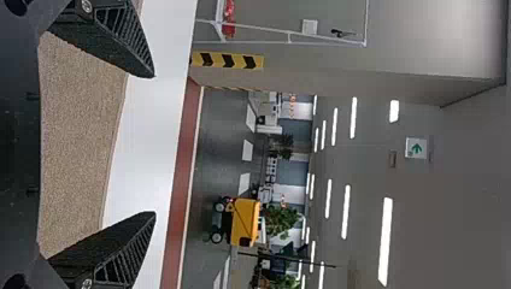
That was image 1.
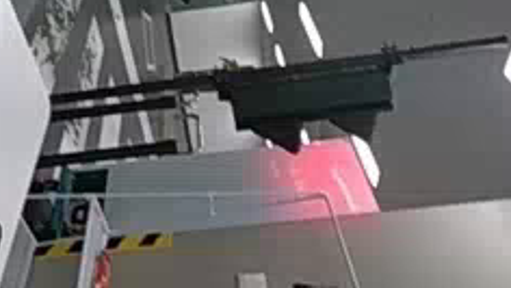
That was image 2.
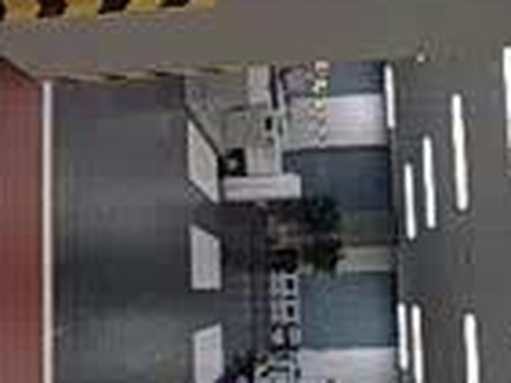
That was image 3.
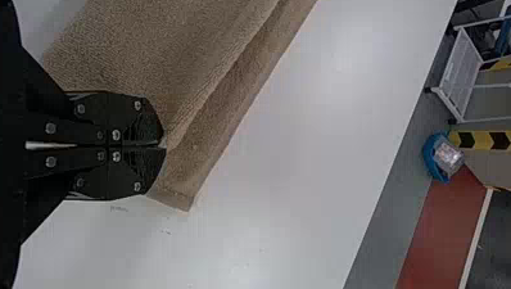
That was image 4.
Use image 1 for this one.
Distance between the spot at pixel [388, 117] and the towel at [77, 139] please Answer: 15 ft
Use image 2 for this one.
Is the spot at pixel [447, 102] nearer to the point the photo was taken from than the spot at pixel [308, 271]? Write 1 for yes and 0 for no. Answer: 0
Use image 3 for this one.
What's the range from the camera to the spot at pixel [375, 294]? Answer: 37 ft
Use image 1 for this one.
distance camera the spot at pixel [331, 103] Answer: 32 ft
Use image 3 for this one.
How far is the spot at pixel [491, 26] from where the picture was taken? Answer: 9 ft
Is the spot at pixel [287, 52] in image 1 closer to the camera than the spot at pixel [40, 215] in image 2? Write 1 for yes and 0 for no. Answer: 1
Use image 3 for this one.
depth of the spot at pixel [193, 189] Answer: 24 ft
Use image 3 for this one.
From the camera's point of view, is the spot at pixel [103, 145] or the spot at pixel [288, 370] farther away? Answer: the spot at pixel [288, 370]
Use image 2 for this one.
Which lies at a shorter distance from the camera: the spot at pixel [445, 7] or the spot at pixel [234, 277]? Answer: the spot at pixel [234, 277]
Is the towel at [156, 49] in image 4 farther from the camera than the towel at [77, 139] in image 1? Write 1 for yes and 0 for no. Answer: 0
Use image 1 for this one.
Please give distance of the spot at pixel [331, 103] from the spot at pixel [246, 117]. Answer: 13 ft
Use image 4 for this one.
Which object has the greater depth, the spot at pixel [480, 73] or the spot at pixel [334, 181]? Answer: the spot at pixel [480, 73]
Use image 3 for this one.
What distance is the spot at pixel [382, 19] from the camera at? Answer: 8 ft
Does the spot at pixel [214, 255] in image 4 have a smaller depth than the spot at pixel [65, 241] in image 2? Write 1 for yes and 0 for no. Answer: 1
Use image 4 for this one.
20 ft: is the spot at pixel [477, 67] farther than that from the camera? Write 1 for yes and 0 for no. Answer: 0
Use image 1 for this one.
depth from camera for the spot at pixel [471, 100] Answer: 8 ft
